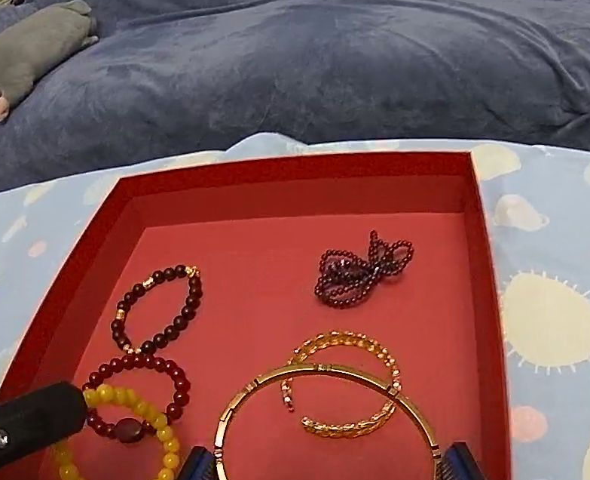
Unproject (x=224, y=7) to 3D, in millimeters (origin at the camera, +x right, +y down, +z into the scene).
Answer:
(-183, -596, 1073)

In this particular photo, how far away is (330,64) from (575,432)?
2.244ft

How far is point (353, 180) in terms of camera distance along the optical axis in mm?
293

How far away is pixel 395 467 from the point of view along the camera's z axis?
0.181 meters

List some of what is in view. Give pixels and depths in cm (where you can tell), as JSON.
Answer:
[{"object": "yellow bead bracelet", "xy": [120, 449]}, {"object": "open gold cuff", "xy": [343, 388]}, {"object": "red bead bracelet", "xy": [143, 373]}, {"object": "thin gold bangle", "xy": [327, 460]}, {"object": "tangled dark bead string", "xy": [363, 269]}, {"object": "red tray", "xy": [490, 285], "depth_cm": 19.2}]

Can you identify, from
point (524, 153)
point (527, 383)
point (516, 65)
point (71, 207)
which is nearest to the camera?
point (527, 383)

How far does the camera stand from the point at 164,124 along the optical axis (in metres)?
0.833

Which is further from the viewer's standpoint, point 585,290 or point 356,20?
point 356,20

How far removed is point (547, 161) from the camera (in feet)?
1.051

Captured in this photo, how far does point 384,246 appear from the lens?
10.90 inches

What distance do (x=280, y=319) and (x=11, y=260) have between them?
28.0 cm

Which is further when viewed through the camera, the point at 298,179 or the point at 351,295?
the point at 298,179

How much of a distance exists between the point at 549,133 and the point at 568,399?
0.649 metres

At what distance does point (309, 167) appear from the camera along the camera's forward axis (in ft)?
0.962

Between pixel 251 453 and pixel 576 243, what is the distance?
0.229 meters

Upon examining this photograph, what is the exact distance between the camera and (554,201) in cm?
28.7

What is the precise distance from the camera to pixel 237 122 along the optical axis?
31.65 inches

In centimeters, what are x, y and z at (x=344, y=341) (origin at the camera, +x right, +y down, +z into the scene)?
(2.5, 5.2, 23.5)
